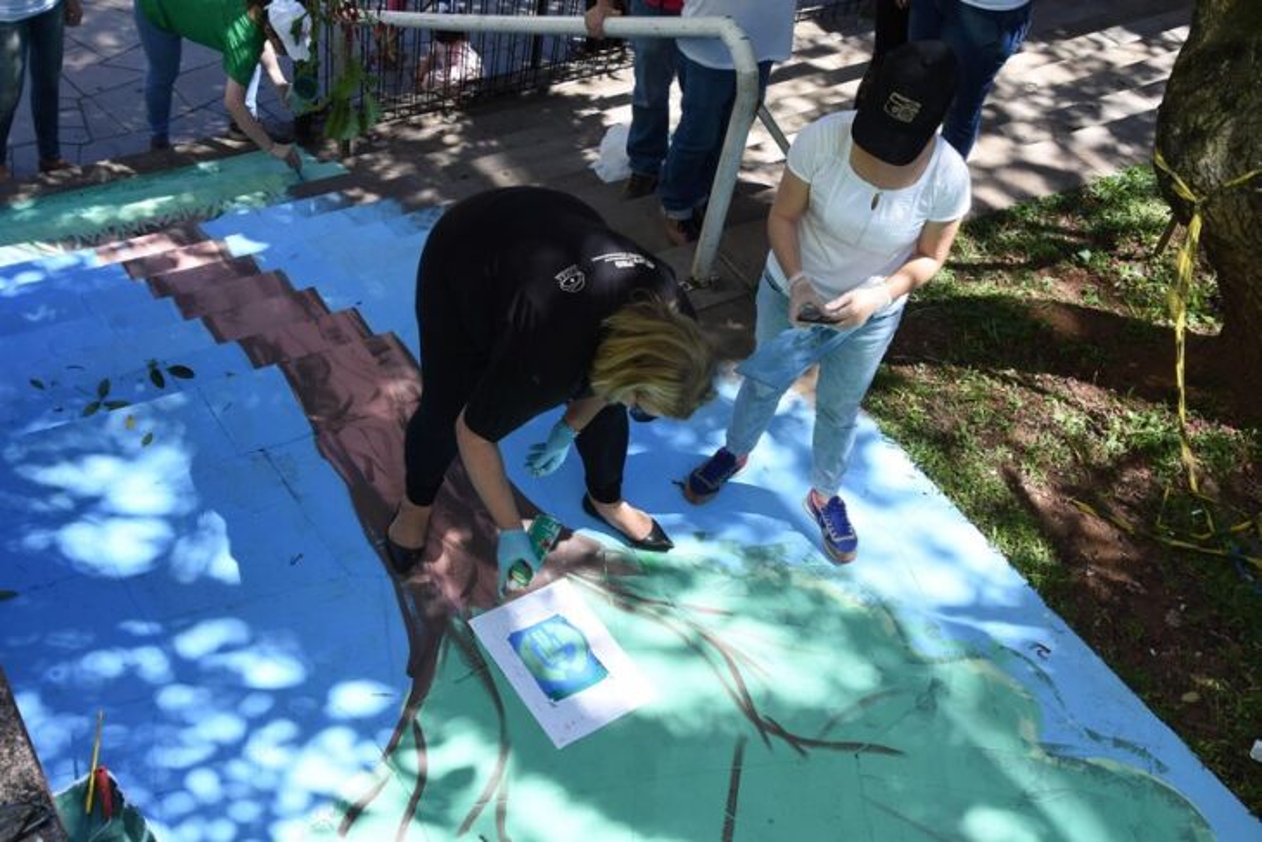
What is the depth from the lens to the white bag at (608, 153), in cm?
525.0
